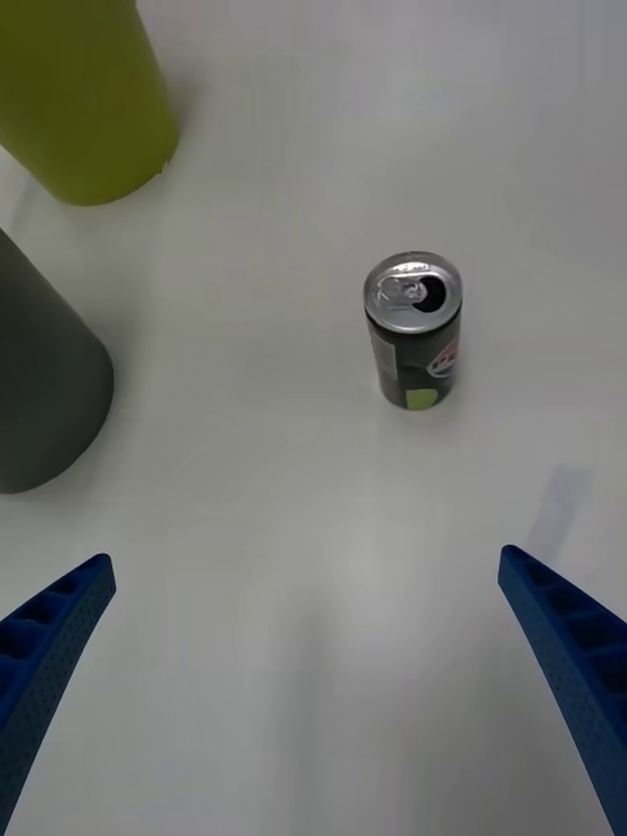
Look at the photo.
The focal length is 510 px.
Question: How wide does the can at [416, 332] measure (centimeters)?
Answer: Close to 4.9 cm.

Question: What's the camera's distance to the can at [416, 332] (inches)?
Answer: The depth is 10.5 in.

